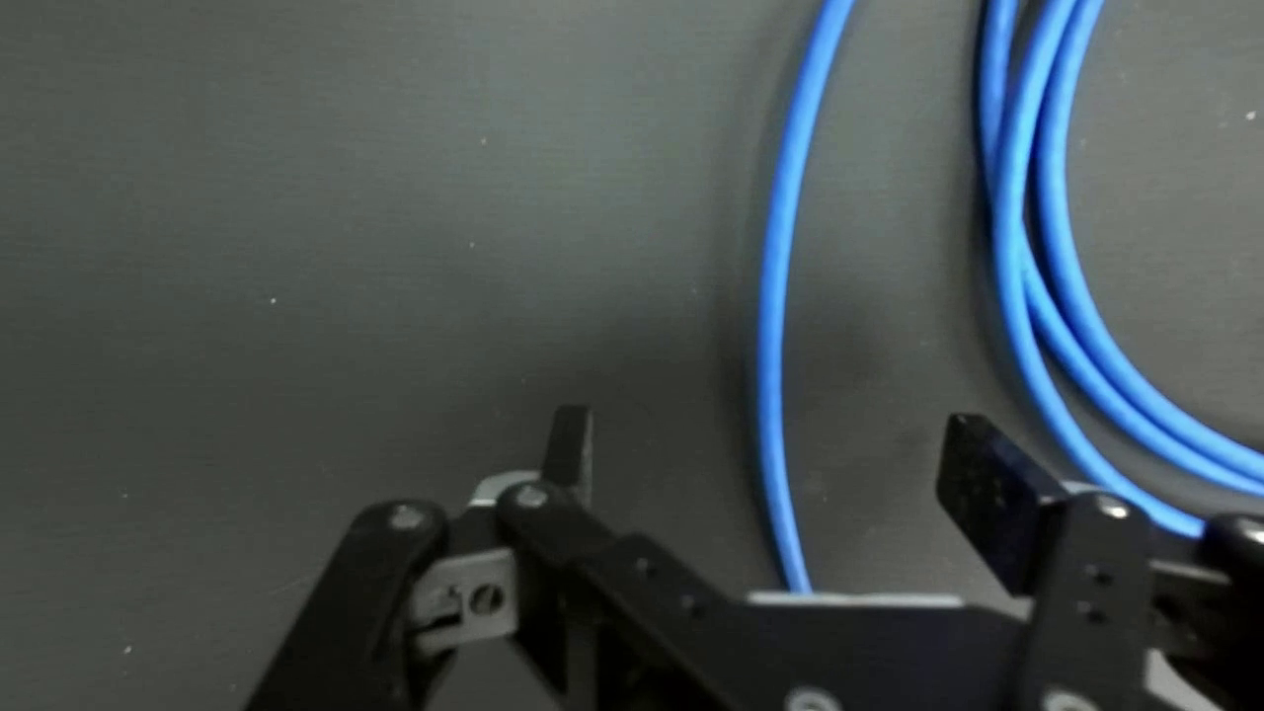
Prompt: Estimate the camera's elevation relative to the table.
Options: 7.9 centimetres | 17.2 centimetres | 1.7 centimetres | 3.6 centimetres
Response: 17.2 centimetres

